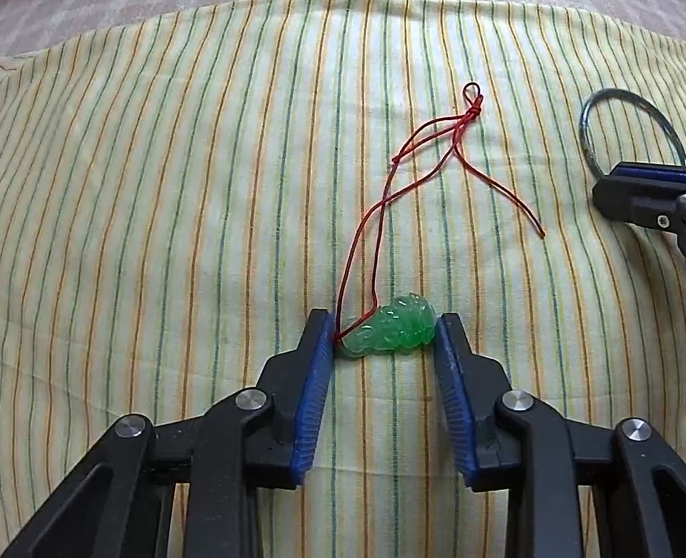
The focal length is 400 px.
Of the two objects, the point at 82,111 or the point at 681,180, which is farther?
the point at 82,111

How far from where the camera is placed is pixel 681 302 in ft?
0.401

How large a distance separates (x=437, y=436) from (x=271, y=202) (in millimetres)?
92

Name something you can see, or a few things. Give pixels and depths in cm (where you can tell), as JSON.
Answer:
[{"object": "green jade pendant", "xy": [389, 330], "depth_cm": 12.0}, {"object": "bangle", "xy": [585, 115]}, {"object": "red cord", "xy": [476, 110]}]

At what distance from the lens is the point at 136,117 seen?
0.142 m

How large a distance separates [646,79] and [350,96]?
0.171 m

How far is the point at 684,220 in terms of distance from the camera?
0.308 ft

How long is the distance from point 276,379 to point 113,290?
0.073 m

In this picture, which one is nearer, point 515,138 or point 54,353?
point 54,353

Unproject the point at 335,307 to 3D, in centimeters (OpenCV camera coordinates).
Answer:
(-0.2, 0.9, 12.4)

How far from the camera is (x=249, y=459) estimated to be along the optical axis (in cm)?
7.0

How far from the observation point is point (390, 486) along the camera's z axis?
0.109 metres

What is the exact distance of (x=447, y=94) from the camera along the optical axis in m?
0.147

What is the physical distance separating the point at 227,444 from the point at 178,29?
183 millimetres

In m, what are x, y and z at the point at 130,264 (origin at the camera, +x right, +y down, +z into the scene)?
(-0.073, -0.003, 0.125)

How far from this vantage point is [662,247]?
130 mm

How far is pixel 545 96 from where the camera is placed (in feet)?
0.489

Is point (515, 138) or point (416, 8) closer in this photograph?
point (515, 138)
